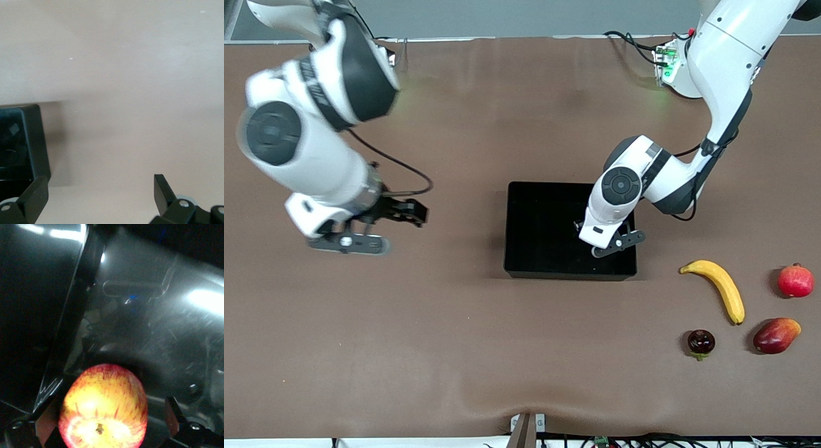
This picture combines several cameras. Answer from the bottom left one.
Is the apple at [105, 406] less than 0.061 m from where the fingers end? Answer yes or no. yes
